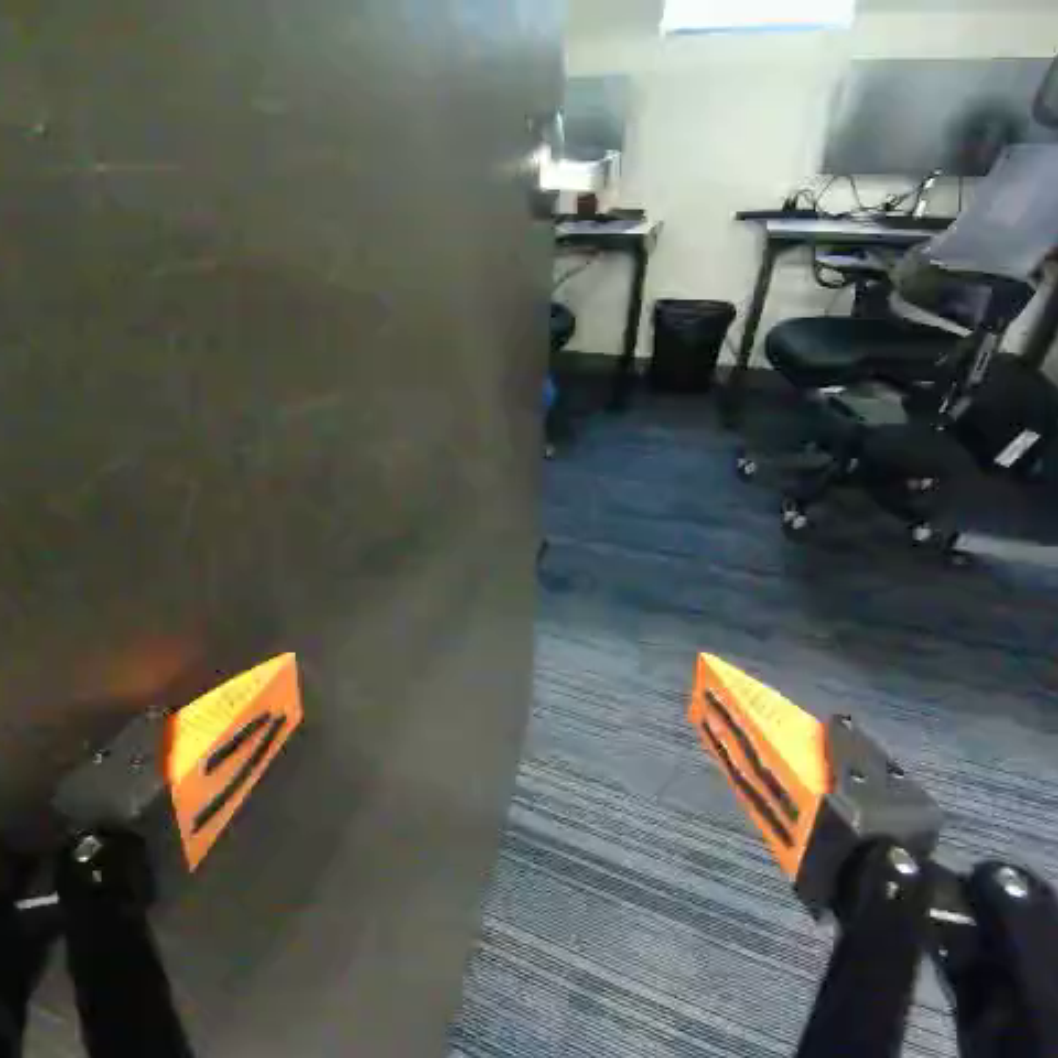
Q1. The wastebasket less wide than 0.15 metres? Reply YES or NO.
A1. NO

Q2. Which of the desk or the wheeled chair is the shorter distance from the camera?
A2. the wheeled chair

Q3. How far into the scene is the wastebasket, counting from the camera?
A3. around 2.56 metres

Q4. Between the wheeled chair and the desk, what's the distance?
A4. around 0.95 metres

